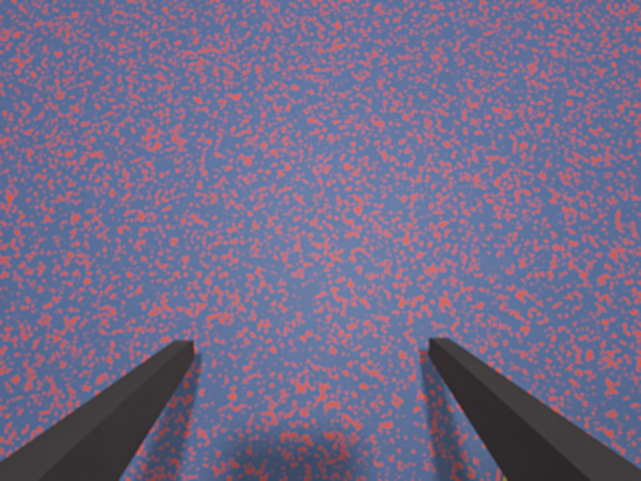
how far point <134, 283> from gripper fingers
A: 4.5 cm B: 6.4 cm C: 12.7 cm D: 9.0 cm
D
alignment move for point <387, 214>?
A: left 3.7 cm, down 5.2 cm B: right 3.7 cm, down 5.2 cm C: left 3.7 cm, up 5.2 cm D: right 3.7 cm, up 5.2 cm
D
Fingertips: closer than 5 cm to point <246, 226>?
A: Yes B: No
B
